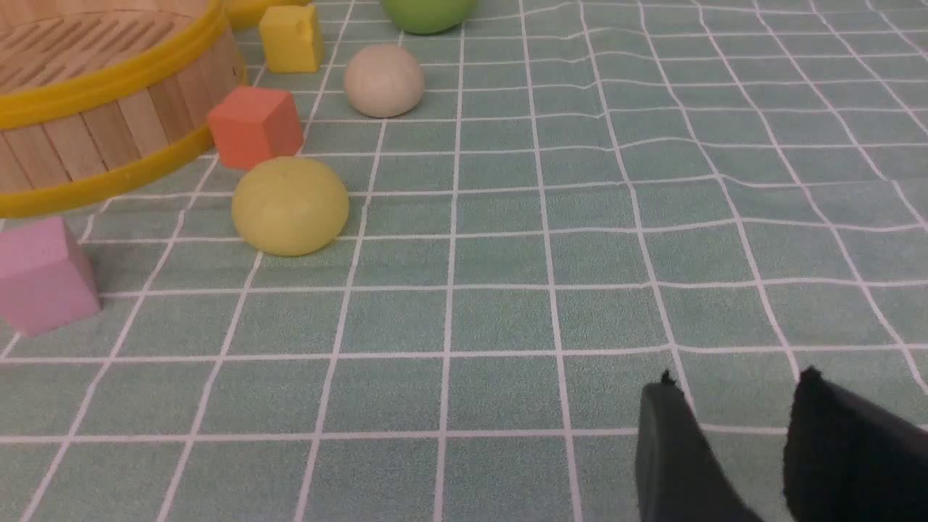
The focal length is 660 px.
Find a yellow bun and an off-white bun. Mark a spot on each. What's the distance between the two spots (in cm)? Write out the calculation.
Yellow bun: pixel (291, 206), depth ~ 31.6 cm
Off-white bun: pixel (384, 79), depth ~ 41.2 cm
Difference across the image ~ 9.5 cm
Depth difference = 41.2 - 31.6 = 9.6 cm
Straight-line distance = sqrt(difference across the image**2 + depth difference**2) = sqrt(9.5**2 + 9.6**2) = 13.5 cm
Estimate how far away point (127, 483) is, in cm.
24.4
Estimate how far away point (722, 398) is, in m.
0.254
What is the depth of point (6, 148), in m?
0.333
